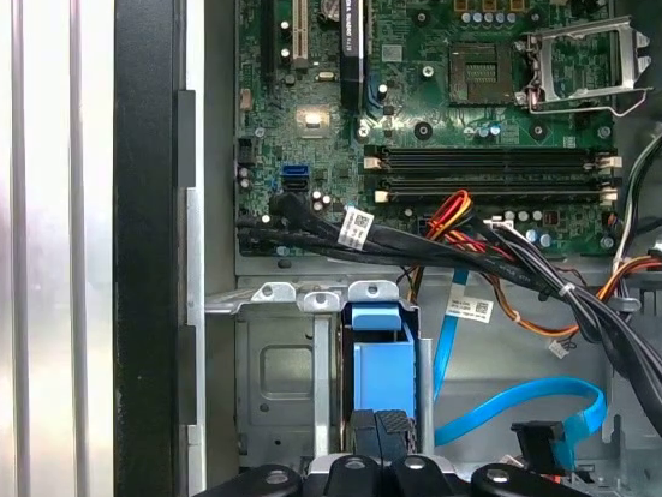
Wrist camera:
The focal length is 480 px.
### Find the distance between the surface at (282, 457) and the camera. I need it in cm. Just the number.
31.4

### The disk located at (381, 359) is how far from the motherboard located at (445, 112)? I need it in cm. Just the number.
19.9

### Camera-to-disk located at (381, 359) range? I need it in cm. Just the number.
16.4

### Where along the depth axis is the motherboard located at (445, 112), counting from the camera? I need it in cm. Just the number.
30.7

